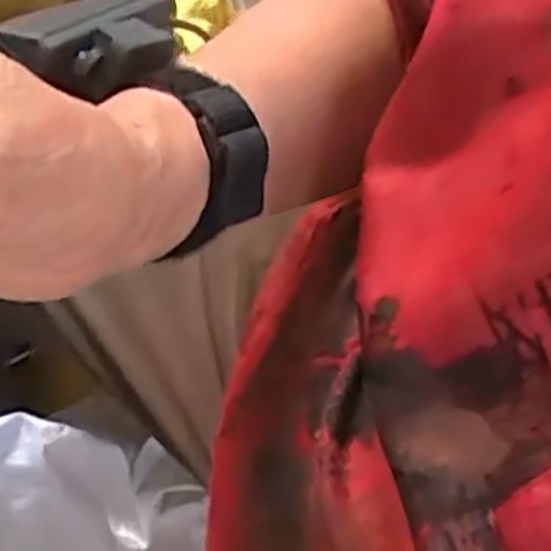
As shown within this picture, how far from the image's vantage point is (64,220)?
0.22m

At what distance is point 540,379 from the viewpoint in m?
0.23

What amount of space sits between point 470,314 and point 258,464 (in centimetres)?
13.9

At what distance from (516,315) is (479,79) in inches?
2.63

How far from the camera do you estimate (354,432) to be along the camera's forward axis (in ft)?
1.00

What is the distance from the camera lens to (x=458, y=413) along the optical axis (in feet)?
0.79

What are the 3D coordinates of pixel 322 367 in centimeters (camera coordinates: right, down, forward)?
(1.5, 3.3, 32.7)

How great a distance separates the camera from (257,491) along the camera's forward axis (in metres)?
0.34

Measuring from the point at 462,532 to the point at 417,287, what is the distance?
6.2 centimetres

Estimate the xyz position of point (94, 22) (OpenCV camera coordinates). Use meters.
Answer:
(-0.161, -0.225, 0.785)

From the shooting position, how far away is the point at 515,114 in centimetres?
25.3

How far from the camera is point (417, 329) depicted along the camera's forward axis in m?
0.24

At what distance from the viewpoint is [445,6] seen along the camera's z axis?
0.25 m

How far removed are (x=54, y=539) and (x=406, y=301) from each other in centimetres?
36.4

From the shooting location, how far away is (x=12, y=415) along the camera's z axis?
49.7cm

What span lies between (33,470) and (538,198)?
1.206 ft

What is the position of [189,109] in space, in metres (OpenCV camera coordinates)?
(-0.027, -0.052, 0.281)
